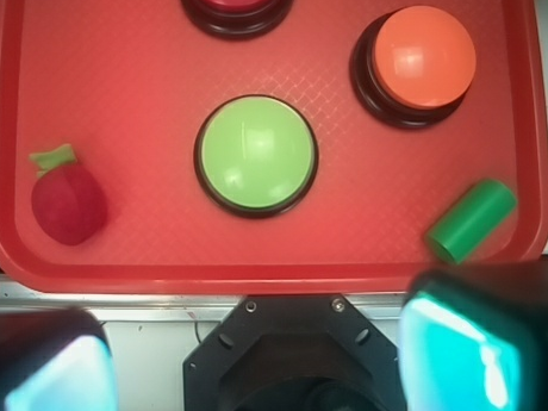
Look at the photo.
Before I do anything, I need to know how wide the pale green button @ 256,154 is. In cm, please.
8.1 cm.
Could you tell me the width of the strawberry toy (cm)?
4.4 cm.
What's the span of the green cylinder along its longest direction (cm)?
6.6 cm.
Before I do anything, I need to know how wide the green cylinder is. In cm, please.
3.1 cm.
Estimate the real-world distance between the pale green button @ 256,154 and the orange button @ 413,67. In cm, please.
11.8 cm.
